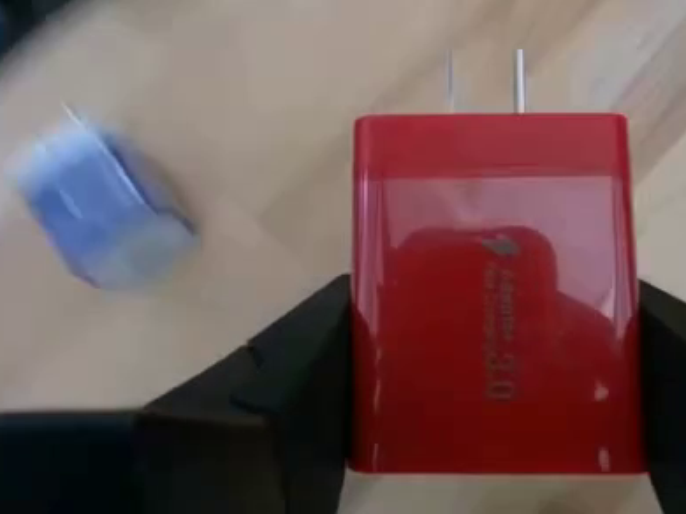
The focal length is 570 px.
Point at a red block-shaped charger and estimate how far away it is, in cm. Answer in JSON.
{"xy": [493, 275], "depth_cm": 8.6}
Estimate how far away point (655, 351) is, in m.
0.084
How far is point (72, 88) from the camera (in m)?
0.184
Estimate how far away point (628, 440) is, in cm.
8.2
